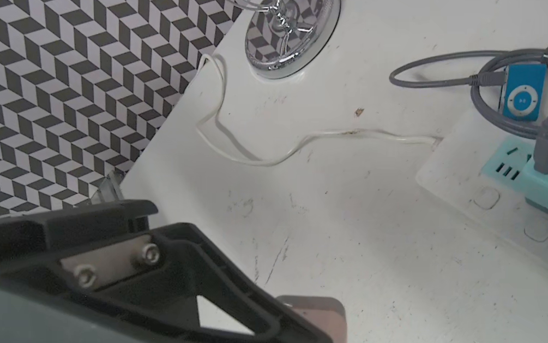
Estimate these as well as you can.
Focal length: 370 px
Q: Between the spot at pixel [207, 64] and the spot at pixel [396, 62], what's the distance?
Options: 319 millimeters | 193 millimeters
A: 319 millimeters
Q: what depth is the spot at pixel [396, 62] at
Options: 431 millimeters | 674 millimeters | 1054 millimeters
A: 431 millimeters
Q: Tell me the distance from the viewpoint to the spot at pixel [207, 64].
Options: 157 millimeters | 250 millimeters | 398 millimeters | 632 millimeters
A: 632 millimeters
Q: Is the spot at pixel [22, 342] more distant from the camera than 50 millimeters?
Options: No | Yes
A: Yes
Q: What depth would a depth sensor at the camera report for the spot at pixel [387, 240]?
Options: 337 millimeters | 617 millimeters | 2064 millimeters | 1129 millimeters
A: 337 millimeters
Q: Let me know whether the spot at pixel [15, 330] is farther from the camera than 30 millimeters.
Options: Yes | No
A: Yes
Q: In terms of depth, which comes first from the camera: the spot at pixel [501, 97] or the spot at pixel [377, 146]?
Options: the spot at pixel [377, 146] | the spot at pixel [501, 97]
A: the spot at pixel [501, 97]
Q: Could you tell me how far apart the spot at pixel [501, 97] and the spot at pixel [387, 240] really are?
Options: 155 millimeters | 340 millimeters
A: 155 millimeters
